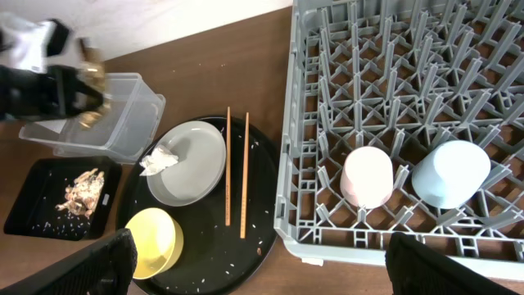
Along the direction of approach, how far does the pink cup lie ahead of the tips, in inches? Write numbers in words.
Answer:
Nine inches
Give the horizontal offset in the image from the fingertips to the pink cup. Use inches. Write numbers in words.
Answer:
Five inches right
